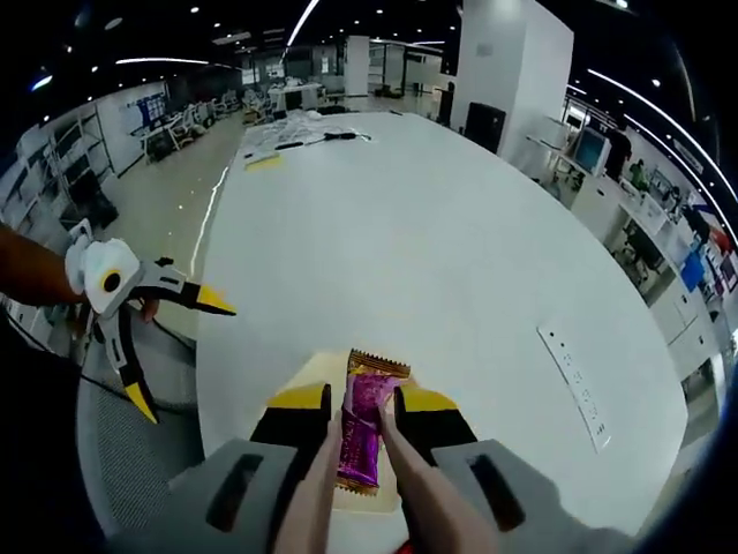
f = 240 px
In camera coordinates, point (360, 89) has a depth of 4.709 m.
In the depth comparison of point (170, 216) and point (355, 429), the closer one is point (355, 429).
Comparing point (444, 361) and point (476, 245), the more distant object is point (476, 245).
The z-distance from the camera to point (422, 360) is 0.329 m.
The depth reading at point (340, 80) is 4.404 m.
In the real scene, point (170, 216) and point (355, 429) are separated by 3.120 m, point to point.
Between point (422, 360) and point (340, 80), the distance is 6.425 m.
